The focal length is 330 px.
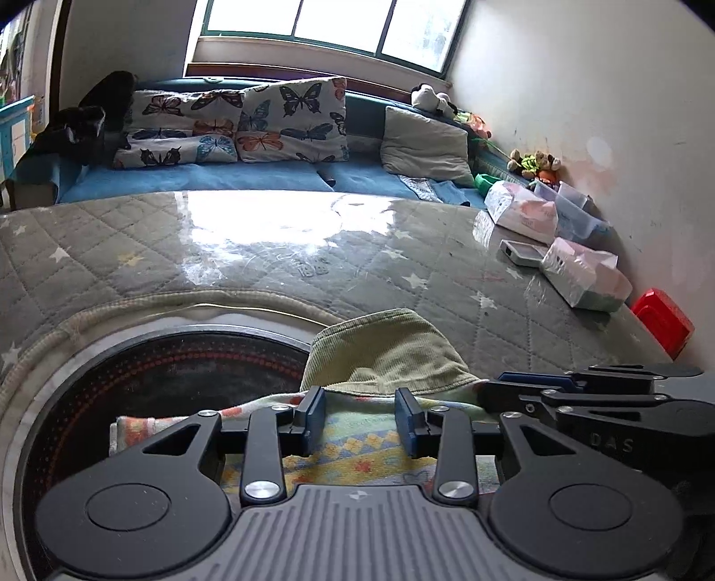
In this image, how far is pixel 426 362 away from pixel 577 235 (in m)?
1.65

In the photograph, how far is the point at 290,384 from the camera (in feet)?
0.63

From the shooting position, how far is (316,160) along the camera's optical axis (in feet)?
4.98

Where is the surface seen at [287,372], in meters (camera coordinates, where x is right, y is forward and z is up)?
(-0.045, 0.197, -0.035)

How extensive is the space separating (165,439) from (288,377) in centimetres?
11.8

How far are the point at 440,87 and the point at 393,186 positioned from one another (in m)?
1.69

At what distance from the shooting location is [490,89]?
195.8 centimetres

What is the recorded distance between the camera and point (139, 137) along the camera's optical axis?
110.8 centimetres

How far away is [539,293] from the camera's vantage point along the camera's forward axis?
0.36 metres

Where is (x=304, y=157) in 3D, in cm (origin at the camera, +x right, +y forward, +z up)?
(-27.6, 148.6, 77.3)

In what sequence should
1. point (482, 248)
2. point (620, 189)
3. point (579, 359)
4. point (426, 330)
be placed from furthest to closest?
point (620, 189)
point (482, 248)
point (579, 359)
point (426, 330)

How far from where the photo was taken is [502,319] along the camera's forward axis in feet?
0.96

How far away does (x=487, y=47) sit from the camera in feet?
6.11

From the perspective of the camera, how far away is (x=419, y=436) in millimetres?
100

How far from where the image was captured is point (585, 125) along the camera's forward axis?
4.526 ft

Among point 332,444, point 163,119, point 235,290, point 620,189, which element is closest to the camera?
point 332,444

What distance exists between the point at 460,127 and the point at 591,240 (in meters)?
1.12

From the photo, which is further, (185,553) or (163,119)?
(163,119)

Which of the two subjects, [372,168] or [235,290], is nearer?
[235,290]

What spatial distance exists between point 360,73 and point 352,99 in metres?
0.79

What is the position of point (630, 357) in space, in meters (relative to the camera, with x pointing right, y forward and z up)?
(0.340, 0.315, -0.054)

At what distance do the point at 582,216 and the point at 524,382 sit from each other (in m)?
1.61

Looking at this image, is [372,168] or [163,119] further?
[372,168]
